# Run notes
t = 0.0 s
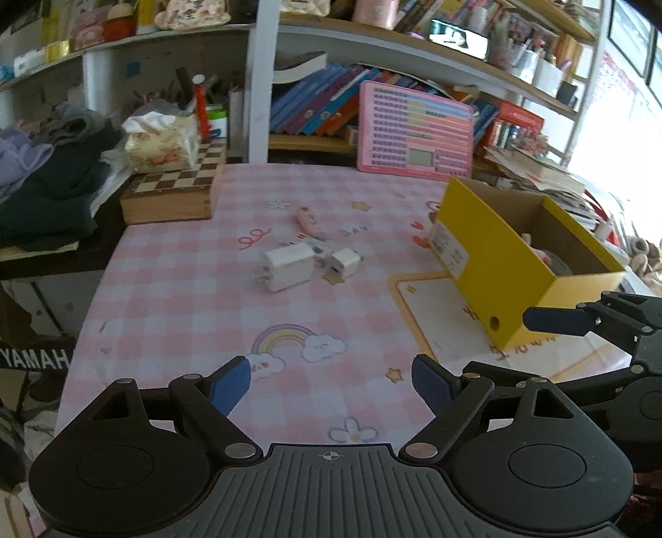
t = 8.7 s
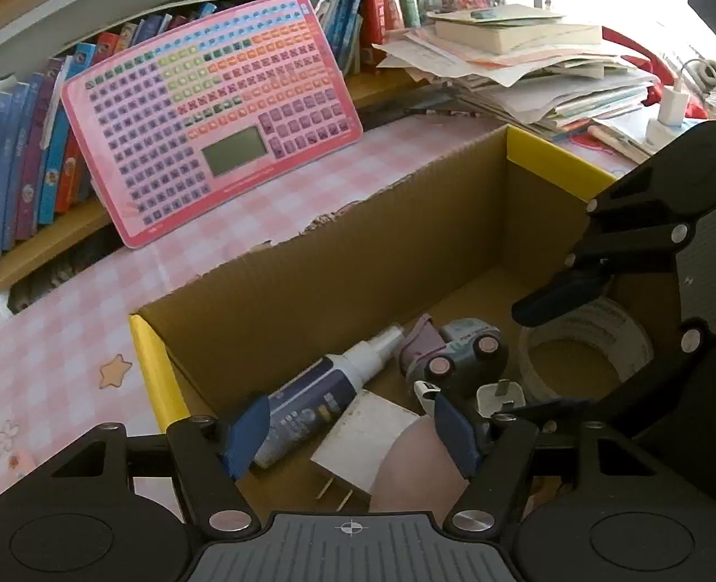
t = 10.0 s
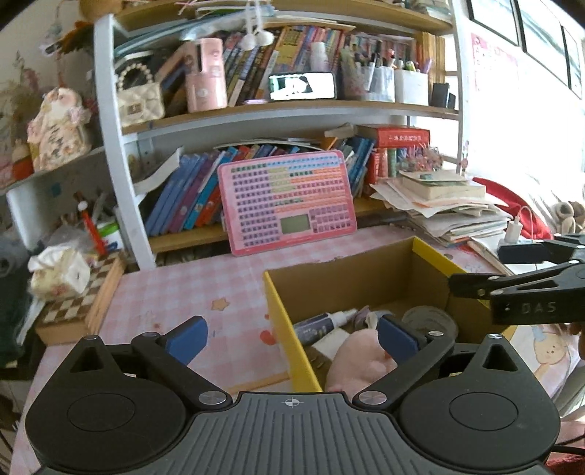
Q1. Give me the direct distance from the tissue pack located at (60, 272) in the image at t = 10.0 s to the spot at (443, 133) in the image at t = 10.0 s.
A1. roughly 1257 millimetres

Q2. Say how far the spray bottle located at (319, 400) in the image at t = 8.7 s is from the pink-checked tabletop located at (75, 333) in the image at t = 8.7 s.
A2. roughly 280 millimetres

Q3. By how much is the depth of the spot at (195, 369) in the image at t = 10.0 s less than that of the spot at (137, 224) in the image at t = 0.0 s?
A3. 57 millimetres

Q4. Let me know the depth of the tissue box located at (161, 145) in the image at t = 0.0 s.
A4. roughly 386 millimetres

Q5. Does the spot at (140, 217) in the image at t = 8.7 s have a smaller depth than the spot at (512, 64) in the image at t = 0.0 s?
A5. yes

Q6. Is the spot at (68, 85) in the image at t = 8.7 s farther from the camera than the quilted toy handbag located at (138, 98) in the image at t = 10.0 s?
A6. no

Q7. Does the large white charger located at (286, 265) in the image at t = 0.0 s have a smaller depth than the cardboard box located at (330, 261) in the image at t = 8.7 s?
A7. no

